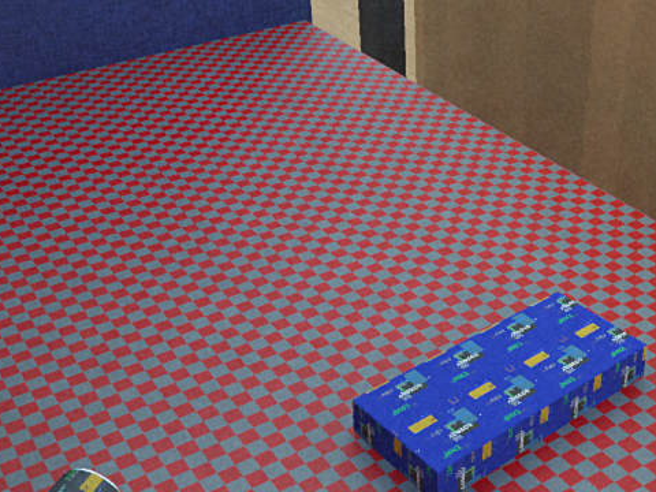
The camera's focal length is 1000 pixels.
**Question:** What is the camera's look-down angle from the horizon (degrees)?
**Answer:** 32 deg

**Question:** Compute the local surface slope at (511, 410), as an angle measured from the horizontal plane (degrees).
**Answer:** 0 deg

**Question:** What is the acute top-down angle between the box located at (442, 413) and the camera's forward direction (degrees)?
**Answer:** 58 deg

